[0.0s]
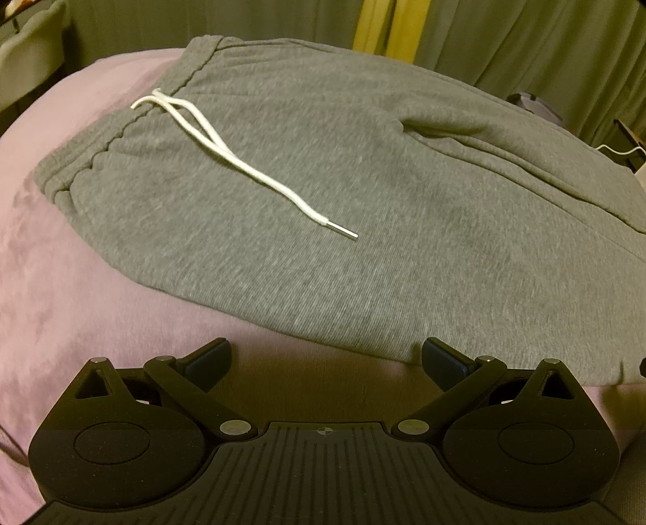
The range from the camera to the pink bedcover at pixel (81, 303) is 167 mm.
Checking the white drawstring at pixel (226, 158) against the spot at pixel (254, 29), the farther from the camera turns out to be the spot at pixel (254, 29).
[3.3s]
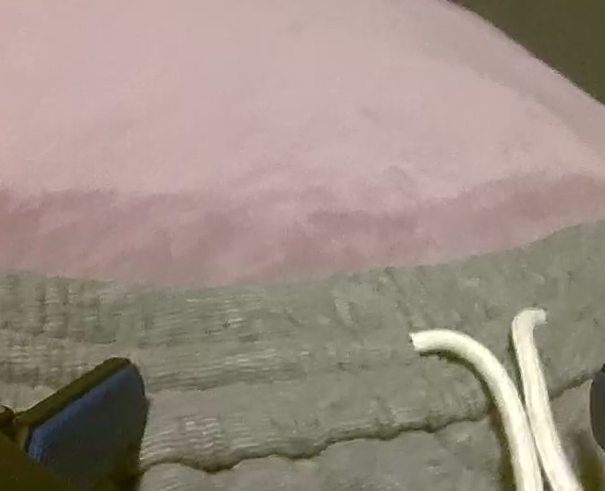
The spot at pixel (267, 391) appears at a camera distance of 196 mm.
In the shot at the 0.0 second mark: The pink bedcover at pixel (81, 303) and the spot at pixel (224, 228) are 126 mm apart.
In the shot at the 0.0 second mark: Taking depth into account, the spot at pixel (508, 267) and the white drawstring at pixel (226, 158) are 249 mm apart.
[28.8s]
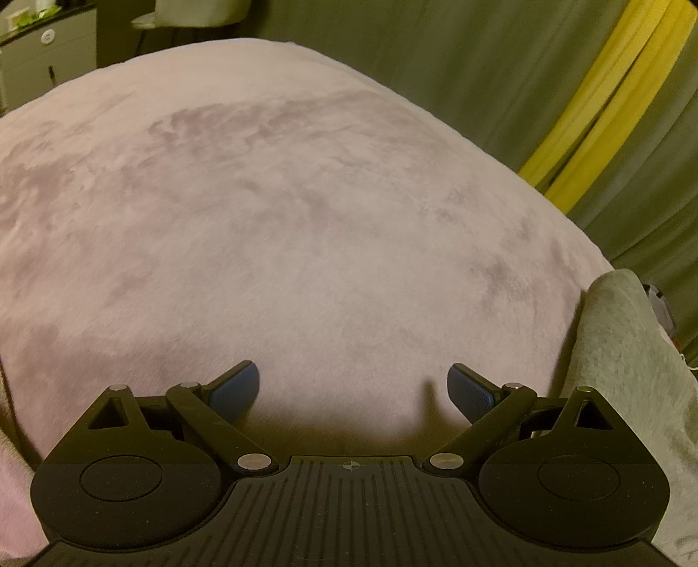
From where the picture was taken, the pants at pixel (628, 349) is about 185 mm away.
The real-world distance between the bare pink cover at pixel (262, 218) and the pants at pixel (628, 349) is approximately 288 mm.
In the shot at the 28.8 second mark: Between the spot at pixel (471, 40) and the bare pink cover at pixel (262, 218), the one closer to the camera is the bare pink cover at pixel (262, 218).
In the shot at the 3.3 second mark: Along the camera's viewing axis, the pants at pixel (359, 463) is 184 mm out.
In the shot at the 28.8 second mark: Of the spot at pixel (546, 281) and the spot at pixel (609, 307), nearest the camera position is the spot at pixel (609, 307).
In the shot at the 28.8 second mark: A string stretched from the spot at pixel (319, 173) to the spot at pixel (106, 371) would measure 202 mm.
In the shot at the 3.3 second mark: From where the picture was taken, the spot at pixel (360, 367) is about 207 mm away.
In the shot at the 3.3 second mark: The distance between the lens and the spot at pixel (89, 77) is 320 mm.
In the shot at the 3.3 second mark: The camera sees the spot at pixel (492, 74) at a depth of 446 mm.
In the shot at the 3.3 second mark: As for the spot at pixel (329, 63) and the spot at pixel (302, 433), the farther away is the spot at pixel (329, 63).
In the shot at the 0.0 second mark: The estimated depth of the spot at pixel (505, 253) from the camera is 214 mm.
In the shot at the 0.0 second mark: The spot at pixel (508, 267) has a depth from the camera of 211 mm.
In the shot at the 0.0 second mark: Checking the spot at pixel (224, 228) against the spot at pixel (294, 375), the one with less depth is the spot at pixel (294, 375).
